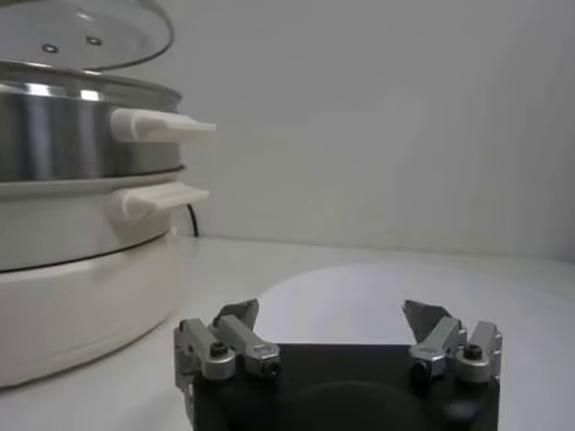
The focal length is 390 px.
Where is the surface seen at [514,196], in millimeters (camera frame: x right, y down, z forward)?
(368, -31, 602)

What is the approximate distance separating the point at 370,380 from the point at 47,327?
0.802 ft

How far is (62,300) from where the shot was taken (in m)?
0.285

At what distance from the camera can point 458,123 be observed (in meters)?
0.595

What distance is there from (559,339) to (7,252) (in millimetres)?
438

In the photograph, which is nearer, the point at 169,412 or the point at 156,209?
the point at 169,412

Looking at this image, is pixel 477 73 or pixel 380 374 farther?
pixel 477 73

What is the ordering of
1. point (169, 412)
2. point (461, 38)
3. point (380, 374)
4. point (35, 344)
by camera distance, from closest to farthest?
point (380, 374) < point (169, 412) < point (35, 344) < point (461, 38)

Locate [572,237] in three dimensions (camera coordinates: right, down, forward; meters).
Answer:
(0.465, 0.035, 0.598)

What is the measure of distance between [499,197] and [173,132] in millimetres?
529

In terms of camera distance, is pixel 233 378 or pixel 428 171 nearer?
pixel 233 378

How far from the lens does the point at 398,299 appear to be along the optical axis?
1.347 feet

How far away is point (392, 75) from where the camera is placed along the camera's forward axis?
59.9cm

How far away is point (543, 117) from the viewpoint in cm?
56.7

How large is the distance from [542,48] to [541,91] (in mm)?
61

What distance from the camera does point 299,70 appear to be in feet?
2.073

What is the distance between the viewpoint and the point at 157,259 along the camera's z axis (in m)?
0.356

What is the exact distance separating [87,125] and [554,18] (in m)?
0.626

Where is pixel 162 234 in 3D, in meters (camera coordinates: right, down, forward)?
(-0.116, 0.018, 0.368)

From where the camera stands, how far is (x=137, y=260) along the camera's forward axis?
0.332 m

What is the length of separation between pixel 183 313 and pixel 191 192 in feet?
0.438

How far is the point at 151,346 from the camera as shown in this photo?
13.39 inches

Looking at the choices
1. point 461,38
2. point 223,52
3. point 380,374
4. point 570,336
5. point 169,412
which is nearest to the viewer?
point 380,374
